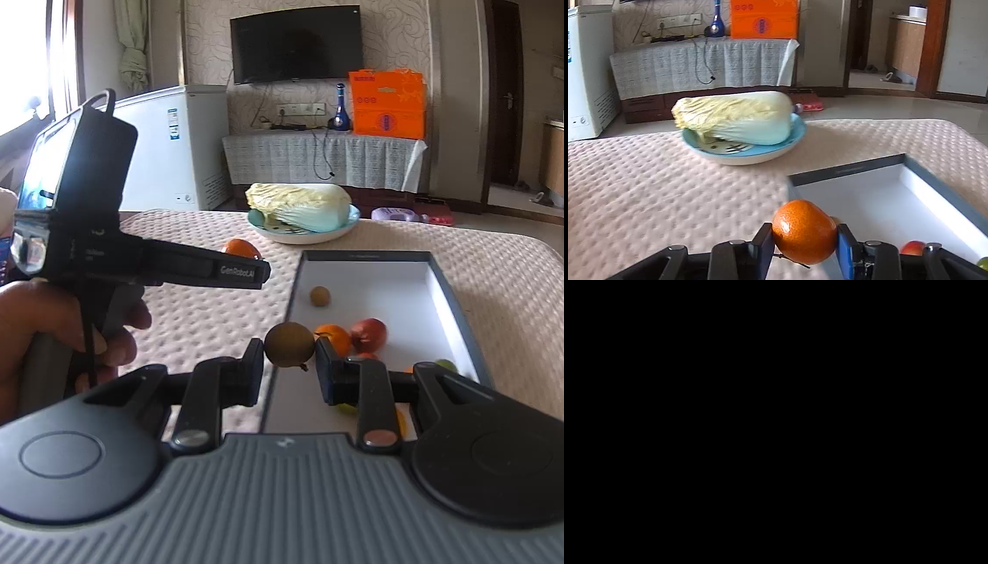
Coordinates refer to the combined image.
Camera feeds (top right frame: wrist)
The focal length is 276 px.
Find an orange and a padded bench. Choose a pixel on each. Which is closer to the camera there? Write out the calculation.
Orange: pixel (804, 231), depth ~ 13.2 cm
Padded bench: pixel (621, 200), depth ~ 30.5 cm
Depths: 13.2 < 30.5
Closer: orange
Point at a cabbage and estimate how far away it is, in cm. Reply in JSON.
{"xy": [736, 117], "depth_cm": 39.9}
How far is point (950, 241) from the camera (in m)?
0.28
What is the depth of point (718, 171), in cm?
38.1
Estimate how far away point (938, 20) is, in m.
2.11
